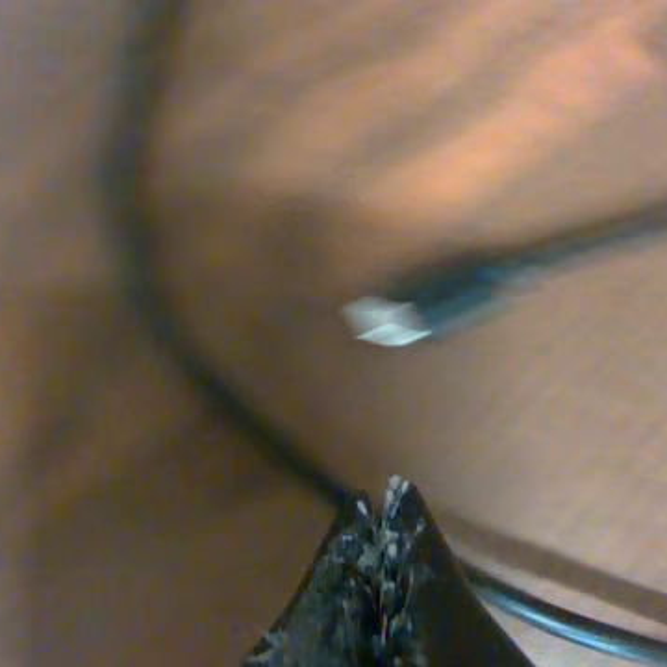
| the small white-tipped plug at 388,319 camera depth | 0.121 metres |
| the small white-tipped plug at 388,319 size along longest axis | 0.017 metres |
